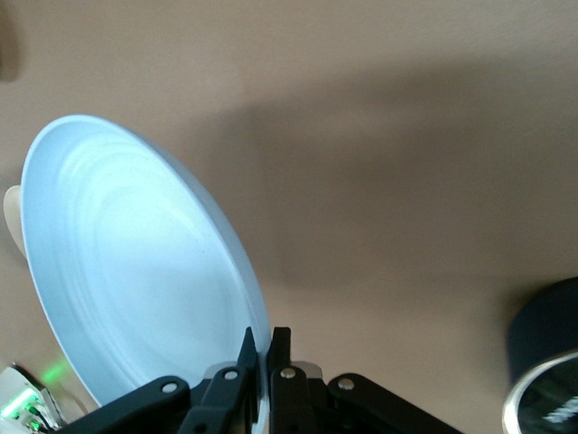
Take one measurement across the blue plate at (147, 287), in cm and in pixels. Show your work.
True size ≈ 16.8 cm
Edge pixels: (72, 115), (188, 383)
Size in pixels = √((188 - 72)² + (383 - 115)²) = 292 px
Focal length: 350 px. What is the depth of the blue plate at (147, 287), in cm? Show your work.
Depth = focal length · true size / size in pixels = 350 · 16.8 / 292 = 20.1 cm
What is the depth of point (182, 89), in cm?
38.6
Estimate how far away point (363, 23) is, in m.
0.284
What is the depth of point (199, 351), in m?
0.214
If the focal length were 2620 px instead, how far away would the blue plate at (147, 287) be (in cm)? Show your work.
Depth = focal length · true size / size in pixels = 2620 · 16.8 / 292 = 150.7 cm
